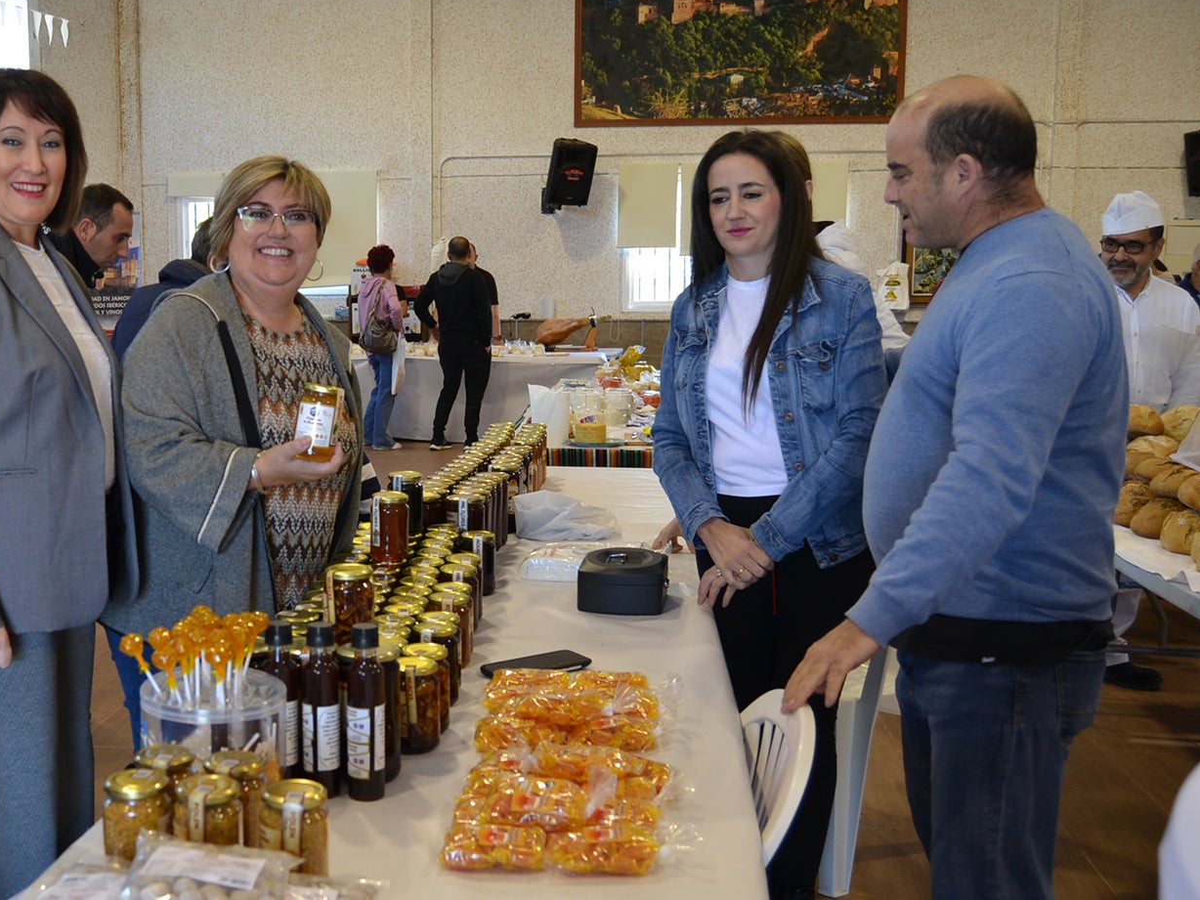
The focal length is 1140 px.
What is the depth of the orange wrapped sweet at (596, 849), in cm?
129.0
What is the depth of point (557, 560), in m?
2.458
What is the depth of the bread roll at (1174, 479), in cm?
307.8
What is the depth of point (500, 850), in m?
1.289
